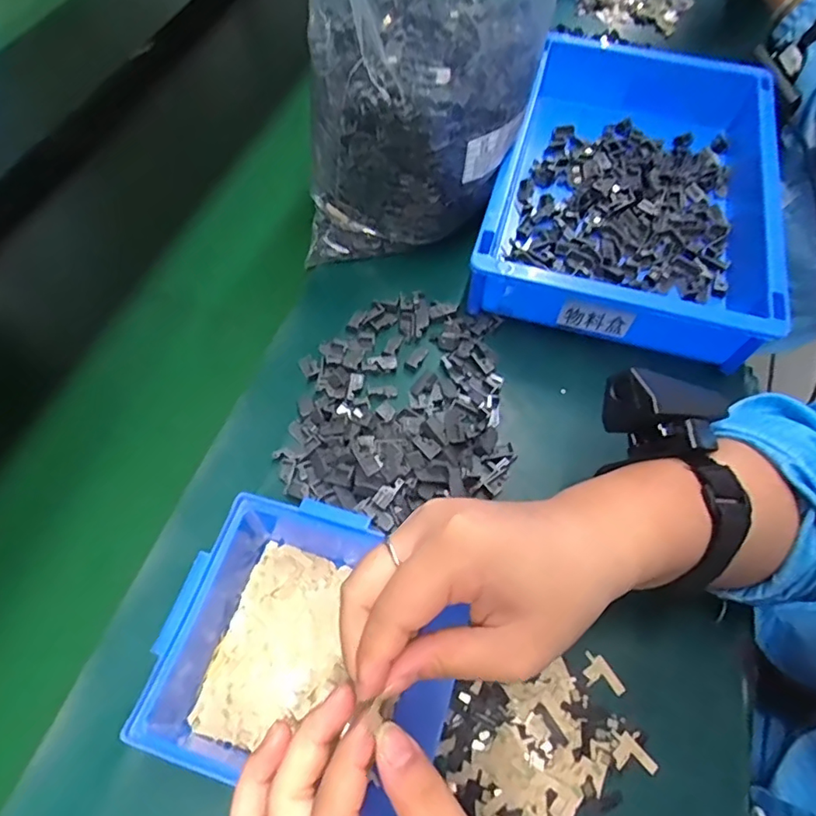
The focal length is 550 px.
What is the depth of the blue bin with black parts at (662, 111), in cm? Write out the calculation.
Endpoints: (628, 46), (628, 345)
Real span ≈ 25.2 cm
Apparent span = 345 − 46 = 299 px
Depth = focal length × real span / apparent span = 550 × 25.2 / 299 = 46.4 cm
